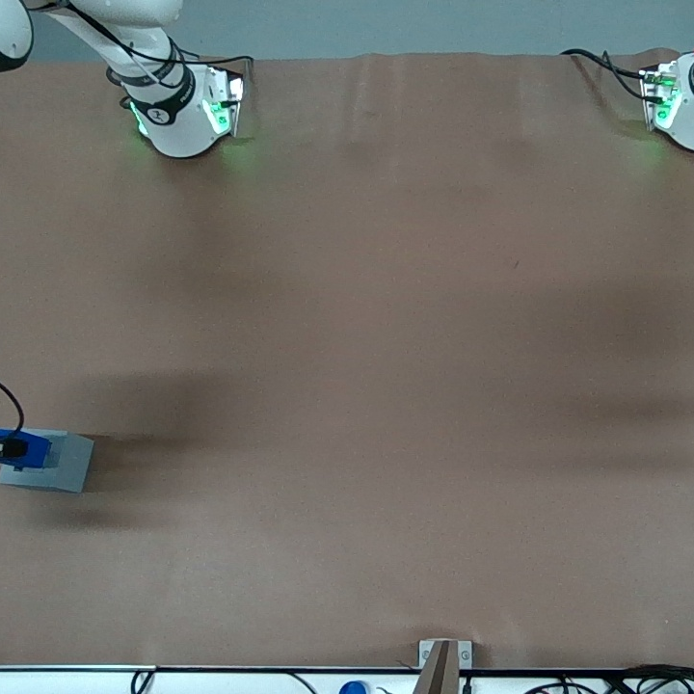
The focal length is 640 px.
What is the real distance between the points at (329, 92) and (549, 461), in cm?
89.2
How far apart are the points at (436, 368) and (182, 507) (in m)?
0.482
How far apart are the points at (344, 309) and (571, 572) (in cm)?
59.8
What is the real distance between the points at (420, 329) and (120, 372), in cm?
54.4
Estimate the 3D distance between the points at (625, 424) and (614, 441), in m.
0.036
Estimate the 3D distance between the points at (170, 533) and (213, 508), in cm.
7.7
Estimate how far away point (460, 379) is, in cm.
112.0
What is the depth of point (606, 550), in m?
1.010
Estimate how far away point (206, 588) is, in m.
1.004
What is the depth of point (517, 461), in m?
1.063
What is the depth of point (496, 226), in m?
1.222
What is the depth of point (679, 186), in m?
1.251
